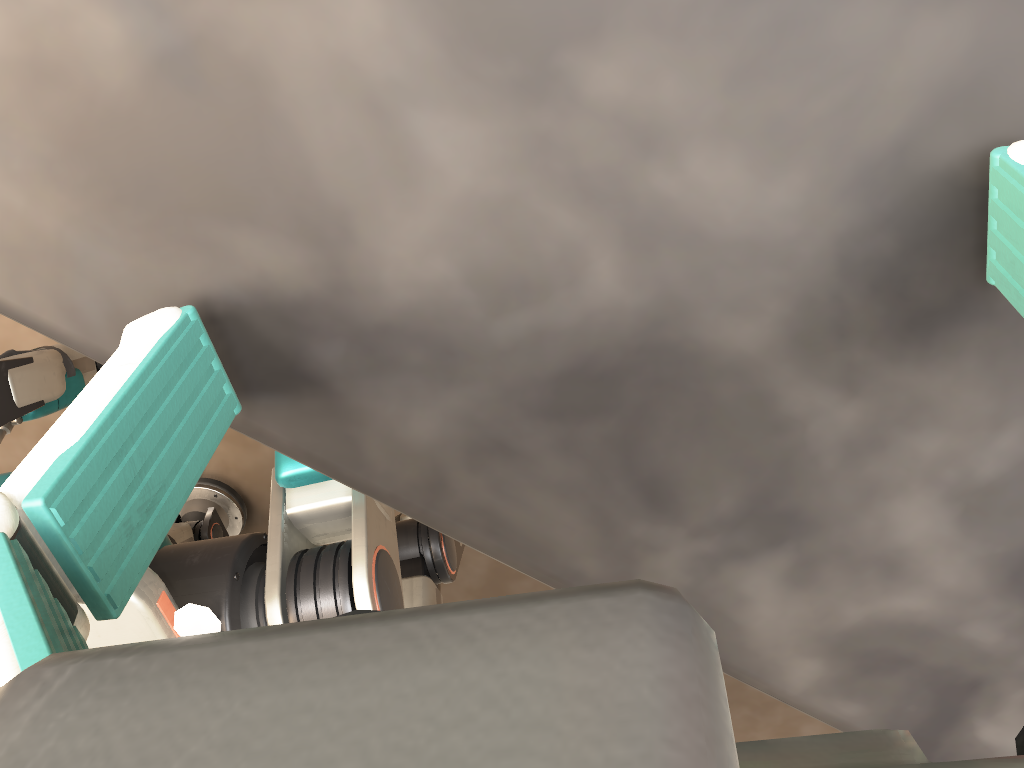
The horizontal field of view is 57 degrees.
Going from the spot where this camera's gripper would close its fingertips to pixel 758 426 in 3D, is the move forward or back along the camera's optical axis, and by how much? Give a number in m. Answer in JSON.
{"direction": "forward", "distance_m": 0.021}

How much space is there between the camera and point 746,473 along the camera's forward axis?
199 millimetres

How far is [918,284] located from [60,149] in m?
0.16

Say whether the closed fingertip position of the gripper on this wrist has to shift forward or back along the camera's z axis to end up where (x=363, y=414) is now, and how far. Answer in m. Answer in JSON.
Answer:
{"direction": "forward", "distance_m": 0.025}

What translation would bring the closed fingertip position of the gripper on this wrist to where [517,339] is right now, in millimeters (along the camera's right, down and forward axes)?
(-11, 8, 13)

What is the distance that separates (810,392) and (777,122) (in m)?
0.06

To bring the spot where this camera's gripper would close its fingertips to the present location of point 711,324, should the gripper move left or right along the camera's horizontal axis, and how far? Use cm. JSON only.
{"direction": "right", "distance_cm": 2.7}

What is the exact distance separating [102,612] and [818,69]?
0.463 feet

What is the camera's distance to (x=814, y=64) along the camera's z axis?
15.3cm

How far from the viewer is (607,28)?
0.499 ft

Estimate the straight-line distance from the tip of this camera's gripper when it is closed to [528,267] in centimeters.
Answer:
1.1

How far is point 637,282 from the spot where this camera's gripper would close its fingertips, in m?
0.01

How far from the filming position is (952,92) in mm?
154

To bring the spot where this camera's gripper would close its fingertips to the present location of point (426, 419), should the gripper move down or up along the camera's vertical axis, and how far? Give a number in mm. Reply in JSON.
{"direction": "down", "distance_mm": 24}

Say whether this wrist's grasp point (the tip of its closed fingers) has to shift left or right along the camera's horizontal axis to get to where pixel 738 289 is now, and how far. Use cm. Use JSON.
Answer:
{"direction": "right", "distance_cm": 3.1}

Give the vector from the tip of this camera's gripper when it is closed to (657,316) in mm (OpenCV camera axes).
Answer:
(16, 4, 8)

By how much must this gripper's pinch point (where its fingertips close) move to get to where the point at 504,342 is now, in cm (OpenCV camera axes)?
(-1.3, 0.8, 1.4)

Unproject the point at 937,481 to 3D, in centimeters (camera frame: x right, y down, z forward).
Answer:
(8.9, 2.0, 19.7)

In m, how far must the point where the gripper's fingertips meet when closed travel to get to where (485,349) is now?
0.03

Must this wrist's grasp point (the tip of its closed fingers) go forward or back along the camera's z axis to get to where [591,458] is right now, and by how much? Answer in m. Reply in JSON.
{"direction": "forward", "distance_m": 0.028}
